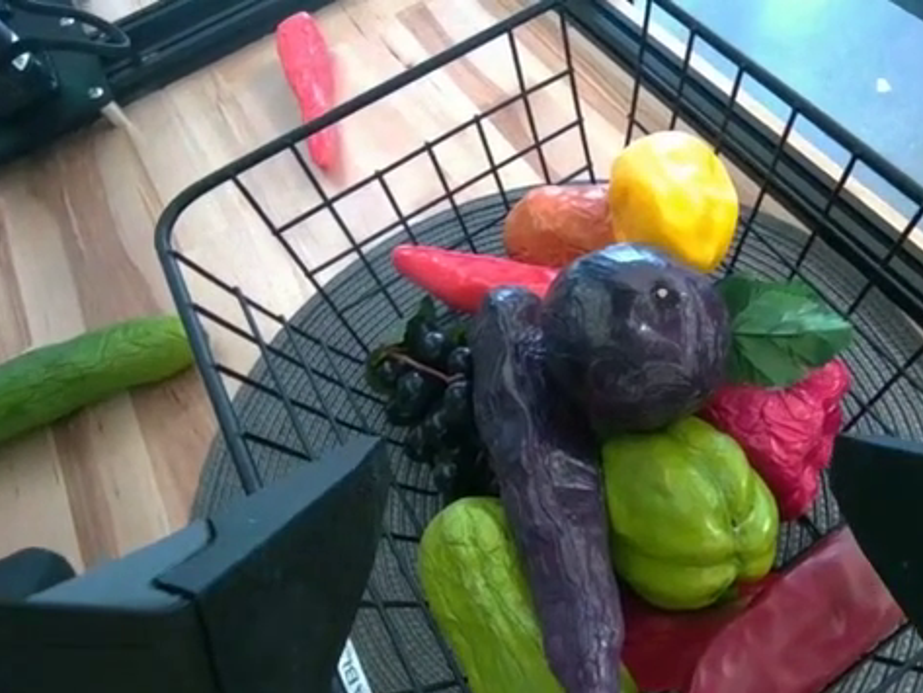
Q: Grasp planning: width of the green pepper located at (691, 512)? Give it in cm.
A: Looks like 5.5 cm.
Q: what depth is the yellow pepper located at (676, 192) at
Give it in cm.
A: Close to 25.1 cm.
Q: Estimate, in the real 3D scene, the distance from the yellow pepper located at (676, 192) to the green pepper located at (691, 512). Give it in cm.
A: Estimated: 12.5 cm.
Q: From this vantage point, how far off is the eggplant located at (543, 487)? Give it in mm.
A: It's roughly 209 mm from the lens.
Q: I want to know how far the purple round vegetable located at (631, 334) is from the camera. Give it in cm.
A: Maybe 20.5 cm.
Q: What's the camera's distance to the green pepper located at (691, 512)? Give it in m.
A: The camera is 0.201 m from the green pepper located at (691, 512).
